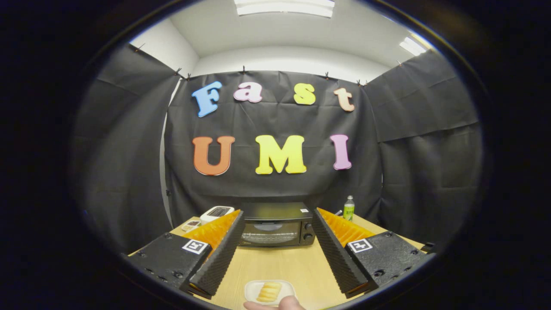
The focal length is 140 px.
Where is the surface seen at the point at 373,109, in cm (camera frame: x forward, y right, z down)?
(103.4, 90.4, -56.1)

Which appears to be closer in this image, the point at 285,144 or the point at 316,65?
the point at 285,144

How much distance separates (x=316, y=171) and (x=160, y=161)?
1.197 m

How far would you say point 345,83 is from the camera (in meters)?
1.132

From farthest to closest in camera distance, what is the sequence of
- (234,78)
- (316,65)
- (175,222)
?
(316,65), (234,78), (175,222)

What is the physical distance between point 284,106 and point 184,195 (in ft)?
3.612

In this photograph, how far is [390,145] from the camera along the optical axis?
88.3 cm

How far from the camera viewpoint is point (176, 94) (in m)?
0.905

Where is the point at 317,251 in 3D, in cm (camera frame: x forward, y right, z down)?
(44.7, 16.0, 42.8)

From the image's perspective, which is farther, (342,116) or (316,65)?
(316,65)

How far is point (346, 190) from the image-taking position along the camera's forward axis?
96.3cm

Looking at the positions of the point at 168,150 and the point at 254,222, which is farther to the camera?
the point at 168,150

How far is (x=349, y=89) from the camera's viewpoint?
1.115 m

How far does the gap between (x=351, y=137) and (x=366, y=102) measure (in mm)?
529

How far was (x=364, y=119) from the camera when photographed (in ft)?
3.434

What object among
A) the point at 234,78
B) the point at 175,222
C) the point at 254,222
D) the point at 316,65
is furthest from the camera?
the point at 316,65

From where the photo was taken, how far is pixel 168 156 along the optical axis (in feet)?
2.776

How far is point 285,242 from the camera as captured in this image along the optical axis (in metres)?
0.497

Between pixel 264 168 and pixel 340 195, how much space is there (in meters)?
0.602

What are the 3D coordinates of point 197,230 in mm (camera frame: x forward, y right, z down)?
(90, -68, 67)

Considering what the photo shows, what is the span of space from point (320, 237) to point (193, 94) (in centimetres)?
140.9

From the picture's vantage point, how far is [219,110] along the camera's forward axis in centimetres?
97.7

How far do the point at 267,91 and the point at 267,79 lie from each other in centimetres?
17.4
